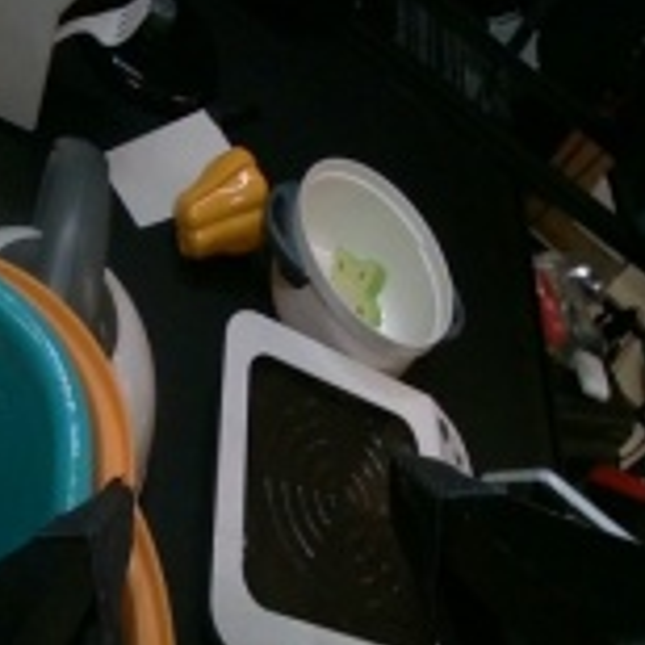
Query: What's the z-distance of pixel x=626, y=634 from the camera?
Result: 0.078 m
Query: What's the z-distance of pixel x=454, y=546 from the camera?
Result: 0.117 m
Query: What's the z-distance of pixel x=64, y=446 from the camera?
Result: 0.168 m
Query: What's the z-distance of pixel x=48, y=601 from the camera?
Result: 0.089 m
